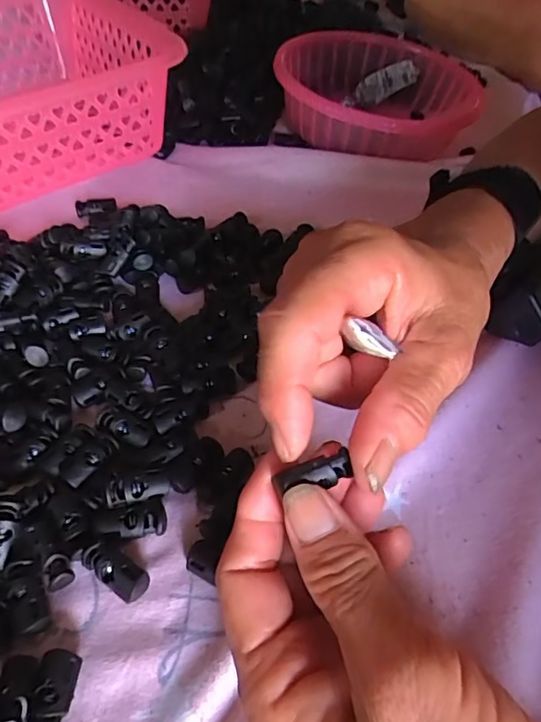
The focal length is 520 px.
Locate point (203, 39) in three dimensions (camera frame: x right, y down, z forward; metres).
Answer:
(-0.062, -0.298, 0.483)

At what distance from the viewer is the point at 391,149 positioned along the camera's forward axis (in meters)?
0.391

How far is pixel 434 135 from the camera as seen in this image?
390 millimetres

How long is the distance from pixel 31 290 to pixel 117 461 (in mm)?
117

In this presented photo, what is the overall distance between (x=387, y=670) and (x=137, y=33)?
0.418 meters

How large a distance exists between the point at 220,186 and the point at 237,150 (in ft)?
0.126

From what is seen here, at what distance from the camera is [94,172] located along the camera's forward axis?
1.199 ft

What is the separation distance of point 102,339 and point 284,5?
427mm

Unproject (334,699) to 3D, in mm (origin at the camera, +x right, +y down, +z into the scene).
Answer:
(18, 93, 143)

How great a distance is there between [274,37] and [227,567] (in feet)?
1.625

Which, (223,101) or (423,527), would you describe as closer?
(423,527)

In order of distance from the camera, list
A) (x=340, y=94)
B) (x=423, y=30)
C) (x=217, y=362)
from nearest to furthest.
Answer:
(x=217, y=362)
(x=340, y=94)
(x=423, y=30)

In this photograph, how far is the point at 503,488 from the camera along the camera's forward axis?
24.3 cm

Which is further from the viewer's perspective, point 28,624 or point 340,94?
point 340,94

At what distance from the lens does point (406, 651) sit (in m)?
0.132

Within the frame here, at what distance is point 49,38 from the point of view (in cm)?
44.5

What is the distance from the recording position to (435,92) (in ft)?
1.527

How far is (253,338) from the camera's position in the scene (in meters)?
0.288

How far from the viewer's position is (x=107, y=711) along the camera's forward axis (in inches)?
7.12

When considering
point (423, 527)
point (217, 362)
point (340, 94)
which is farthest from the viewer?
point (340, 94)

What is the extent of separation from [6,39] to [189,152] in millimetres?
180

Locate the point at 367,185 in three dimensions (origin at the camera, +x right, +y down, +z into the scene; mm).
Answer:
(73, -132, 390)

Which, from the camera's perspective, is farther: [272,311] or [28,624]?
[28,624]
